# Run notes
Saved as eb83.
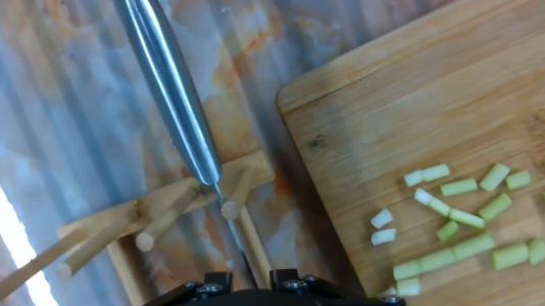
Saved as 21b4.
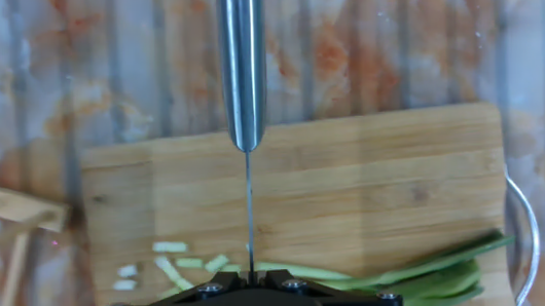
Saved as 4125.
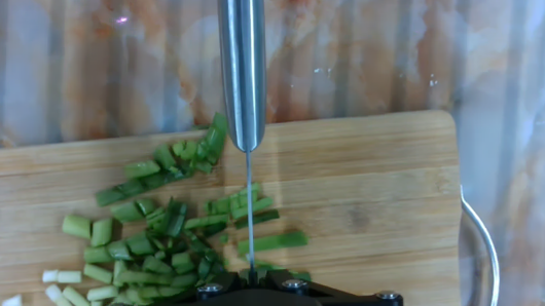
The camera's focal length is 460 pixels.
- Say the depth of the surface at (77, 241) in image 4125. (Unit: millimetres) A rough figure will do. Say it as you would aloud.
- Three hundred eleven millimetres
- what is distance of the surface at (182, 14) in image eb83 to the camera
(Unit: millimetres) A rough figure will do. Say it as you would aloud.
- Three hundred eleven millimetres
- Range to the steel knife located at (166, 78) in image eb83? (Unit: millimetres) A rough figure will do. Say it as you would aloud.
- Two hundred twenty-two millimetres
